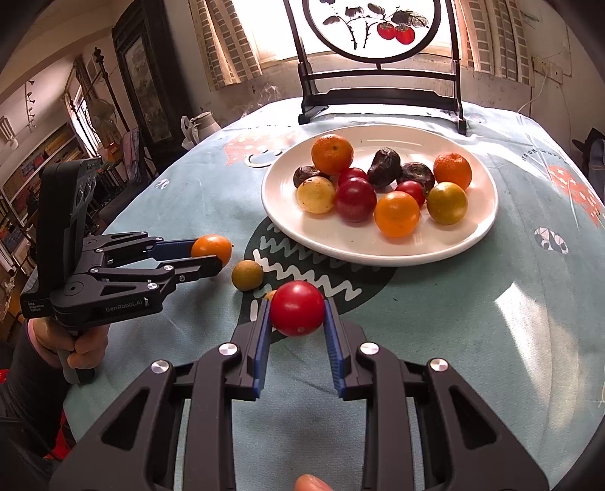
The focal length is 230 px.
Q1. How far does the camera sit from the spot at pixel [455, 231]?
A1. 17.1 cm.

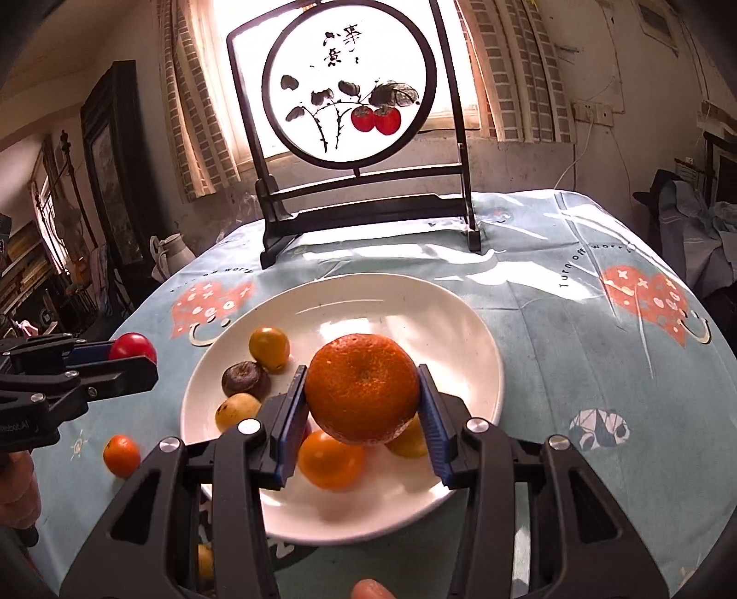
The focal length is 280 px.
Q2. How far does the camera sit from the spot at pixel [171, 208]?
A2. 127.4 cm.

